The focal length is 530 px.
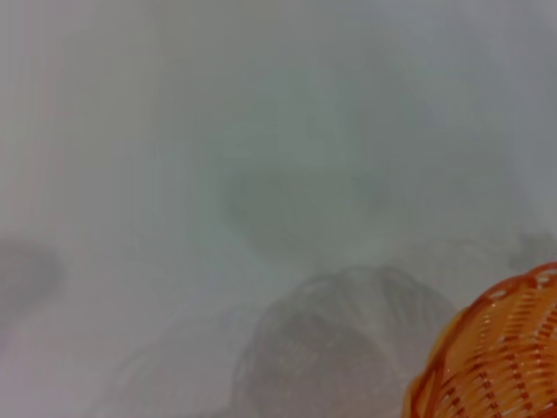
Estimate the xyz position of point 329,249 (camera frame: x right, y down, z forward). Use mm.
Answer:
(34, 23, 318)

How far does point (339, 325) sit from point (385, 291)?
4.4 cm

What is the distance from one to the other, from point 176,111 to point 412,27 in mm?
253

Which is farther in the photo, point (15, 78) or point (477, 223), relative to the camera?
point (477, 223)

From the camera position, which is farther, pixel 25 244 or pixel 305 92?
pixel 305 92

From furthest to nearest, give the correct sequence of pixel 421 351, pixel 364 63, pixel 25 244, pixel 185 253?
pixel 364 63
pixel 421 351
pixel 185 253
pixel 25 244

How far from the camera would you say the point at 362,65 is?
0.400m

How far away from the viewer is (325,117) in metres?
0.359

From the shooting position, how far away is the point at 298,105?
0.349 metres

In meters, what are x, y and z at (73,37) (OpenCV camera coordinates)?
(-0.105, -0.092, 0.283)

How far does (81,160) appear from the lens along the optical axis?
10.19 inches

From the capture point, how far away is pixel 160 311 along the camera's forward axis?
25.1cm

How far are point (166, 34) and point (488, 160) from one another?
0.278 m

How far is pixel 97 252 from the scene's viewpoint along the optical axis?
0.807 ft

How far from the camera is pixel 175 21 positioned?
1.058 feet

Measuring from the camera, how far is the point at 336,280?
31.3cm

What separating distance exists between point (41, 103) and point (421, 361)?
10.14 inches

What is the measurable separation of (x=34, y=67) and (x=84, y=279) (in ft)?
0.363

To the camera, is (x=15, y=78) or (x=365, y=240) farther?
(x=365, y=240)

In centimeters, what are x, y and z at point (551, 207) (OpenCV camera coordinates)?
(24.1, -0.3, 46.3)

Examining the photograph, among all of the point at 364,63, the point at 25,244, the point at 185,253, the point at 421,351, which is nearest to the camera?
the point at 25,244

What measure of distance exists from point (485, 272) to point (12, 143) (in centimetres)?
31.6

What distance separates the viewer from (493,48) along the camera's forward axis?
1.679ft
